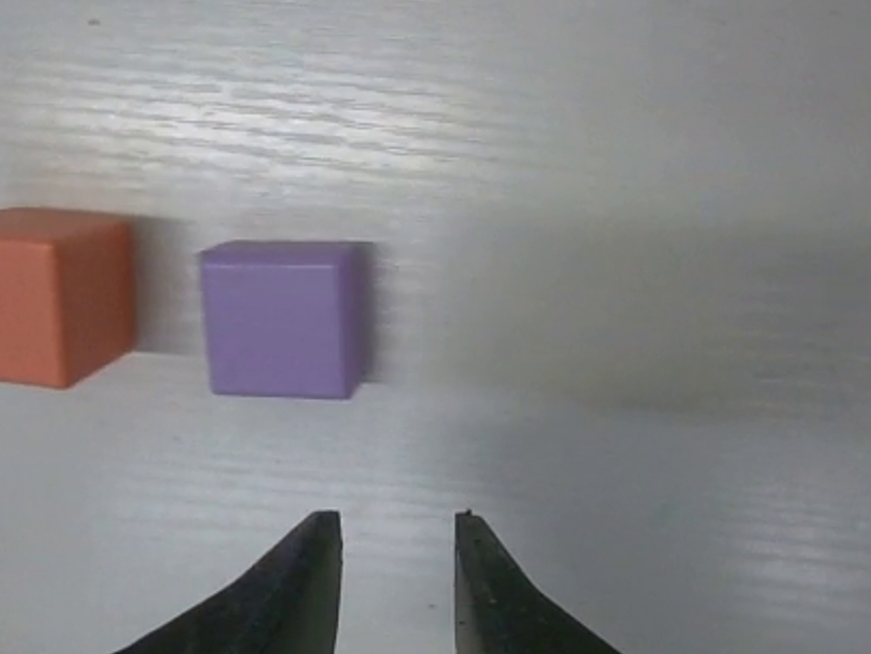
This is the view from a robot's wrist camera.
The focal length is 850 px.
* **the purple cube at (283, 316) physical width:** 3.5 centimetres
* **real distance the purple cube at (283, 316) to the orange cube at (26, 296):** 4.8 centimetres
